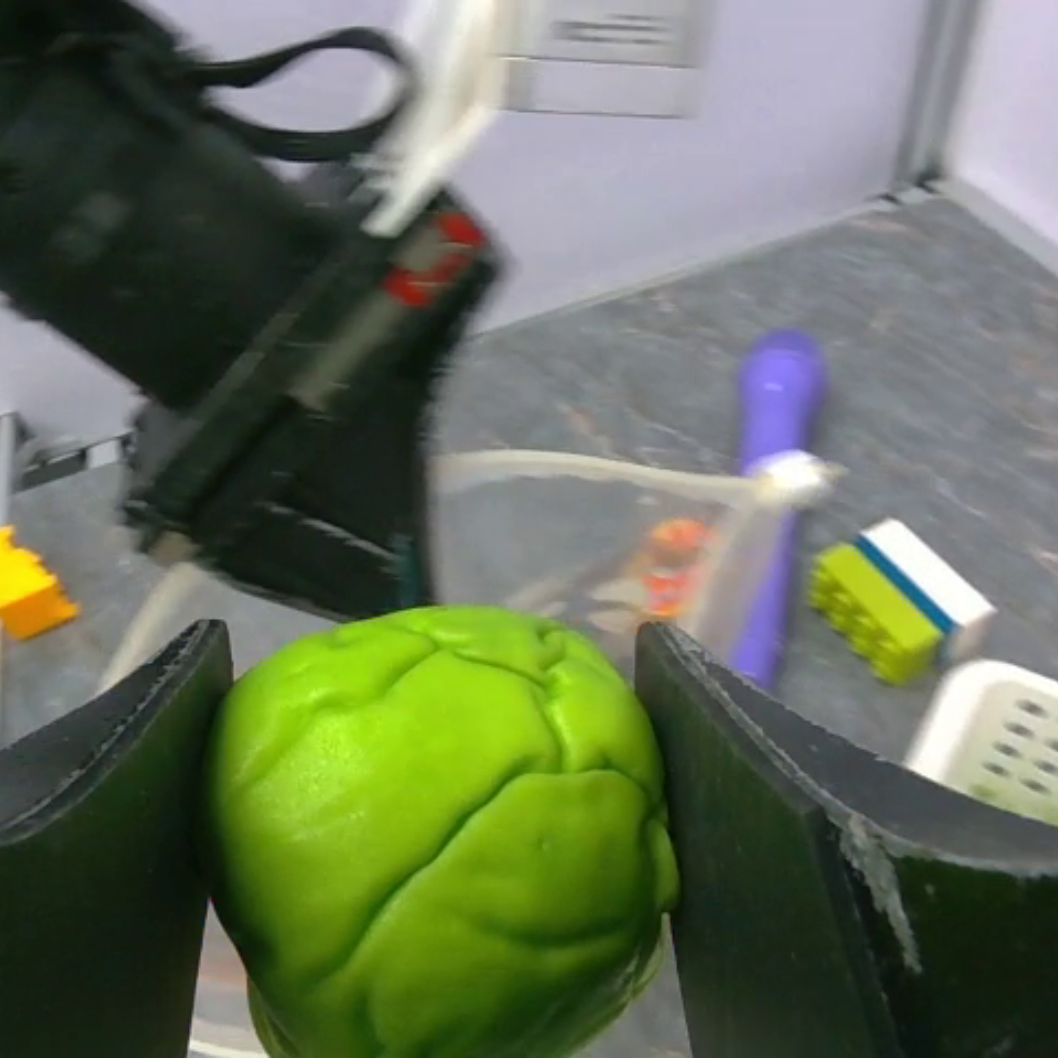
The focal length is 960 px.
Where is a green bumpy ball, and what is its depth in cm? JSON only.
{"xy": [439, 854], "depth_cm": 10.0}
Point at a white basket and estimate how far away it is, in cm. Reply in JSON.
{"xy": [1023, 743], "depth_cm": 37.1}
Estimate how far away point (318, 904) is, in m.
0.099
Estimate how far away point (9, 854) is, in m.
0.069
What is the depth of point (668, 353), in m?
0.623
